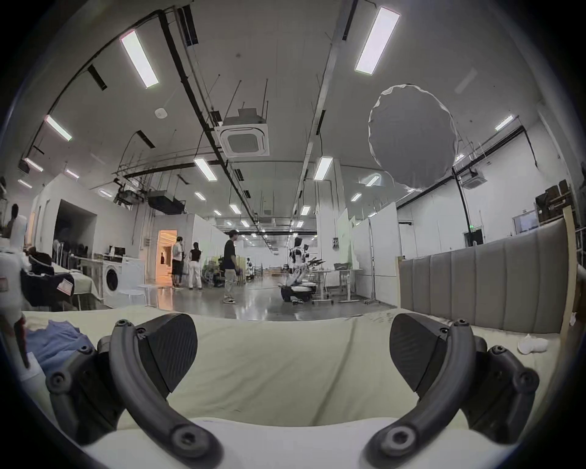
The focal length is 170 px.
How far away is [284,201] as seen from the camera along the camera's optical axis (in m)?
9.24

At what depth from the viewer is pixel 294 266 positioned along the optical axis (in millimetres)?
4149

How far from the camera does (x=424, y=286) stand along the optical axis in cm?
79.5

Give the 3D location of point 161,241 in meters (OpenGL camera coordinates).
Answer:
(-6.101, -0.288, -6.579)

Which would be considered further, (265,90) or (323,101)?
(265,90)

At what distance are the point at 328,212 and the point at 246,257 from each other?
13.877ft

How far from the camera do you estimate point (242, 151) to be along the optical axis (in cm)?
353.7

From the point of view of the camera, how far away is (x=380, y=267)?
120.41 inches

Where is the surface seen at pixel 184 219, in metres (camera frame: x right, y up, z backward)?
(-4.838, 0.703, -6.768)

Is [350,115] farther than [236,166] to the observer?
No

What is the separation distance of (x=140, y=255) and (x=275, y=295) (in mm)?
6099

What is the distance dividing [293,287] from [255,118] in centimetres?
383.1

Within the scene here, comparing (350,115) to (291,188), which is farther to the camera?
(291,188)

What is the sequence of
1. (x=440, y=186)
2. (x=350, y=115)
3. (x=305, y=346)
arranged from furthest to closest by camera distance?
(x=440, y=186)
(x=350, y=115)
(x=305, y=346)

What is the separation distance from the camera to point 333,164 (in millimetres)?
7205

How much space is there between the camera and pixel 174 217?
6721 millimetres

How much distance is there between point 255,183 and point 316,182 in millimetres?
3063

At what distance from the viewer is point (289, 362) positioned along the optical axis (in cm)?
48.1

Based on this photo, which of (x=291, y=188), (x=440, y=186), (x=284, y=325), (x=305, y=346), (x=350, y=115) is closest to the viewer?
(x=305, y=346)

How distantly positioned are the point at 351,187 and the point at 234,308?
7.43m

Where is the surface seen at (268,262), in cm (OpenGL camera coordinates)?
(-112.1, -129.1, -801.6)

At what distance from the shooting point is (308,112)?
449.9 centimetres

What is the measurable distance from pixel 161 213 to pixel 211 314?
21.969ft
